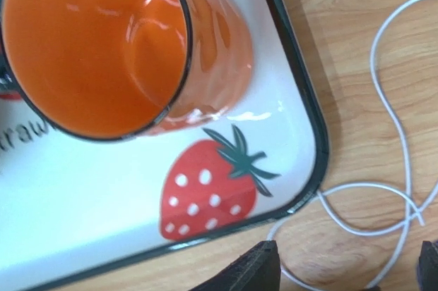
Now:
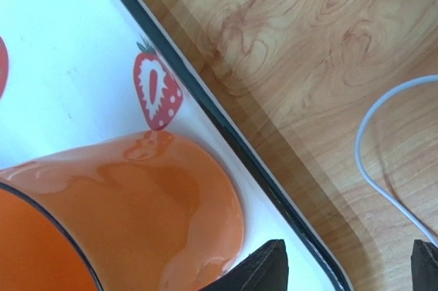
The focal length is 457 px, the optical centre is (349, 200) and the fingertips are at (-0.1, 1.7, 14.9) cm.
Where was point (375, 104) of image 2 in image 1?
[391, 14]
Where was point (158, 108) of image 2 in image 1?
out of view
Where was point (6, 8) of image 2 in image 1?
out of view
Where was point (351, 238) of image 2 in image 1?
[334, 114]
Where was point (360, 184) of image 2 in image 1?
[356, 73]
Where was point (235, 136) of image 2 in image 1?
[278, 2]
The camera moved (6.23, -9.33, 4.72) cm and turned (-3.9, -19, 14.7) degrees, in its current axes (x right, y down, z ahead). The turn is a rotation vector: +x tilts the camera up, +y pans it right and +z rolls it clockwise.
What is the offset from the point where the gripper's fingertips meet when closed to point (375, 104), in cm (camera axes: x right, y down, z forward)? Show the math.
Match in image 1: (391, 14)
Lens distortion: small
With the camera's turn undone = (391, 14) rotated by (3.9, 19, -14.7) degrees = (496, -64)
Disparity in y = -64 − 104 = -168 px
Pixels from centre = -64 − 200 = -264 px
Depth = (focal length × move down − pixels from centre × move ahead) / disparity = (457 × (-9.33) − (-264) × 4.72) / (-168) = (-4263.81 − (-1246.08)) / (-168) = -3017.73 / (-168) = 18.0 cm
Right of the camera = (x − centre x) × depth / focal length = (375 − 349) × 18.0 / 457 = 1.0 cm
Down from the camera = (y − centre y) × depth / focal length = (104 − 200) × 18.0 / 457 = -3.8 cm
Offset = (right, down, depth) − fingertips = (1.0, -3.8, 18.0) − (-0.1, 1.7, 14.9) = (1.1, -5.5, 3.1) cm
Would closing now pinch that exact spot? no
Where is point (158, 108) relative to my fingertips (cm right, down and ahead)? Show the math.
Match in image 1: out of view, so can't triangulate
Depth ≈ 22.0 cm
Right of the camera = (x − centre x) × depth / focal length = (158 − 349) × 22.0 / 457 = -9.2 cm
Down from the camera = (y − centre y) × depth / focal length = (108 − 200) × 22.0 / 457 = -4.4 cm
Offset = (right, down, depth) − fingertips = (-9.2, -4.4, 22.0) − (-0.1, 1.7, 14.9) = (-9.1, -6.1, 7.1) cm
Would closing now pinch that exact spot? no
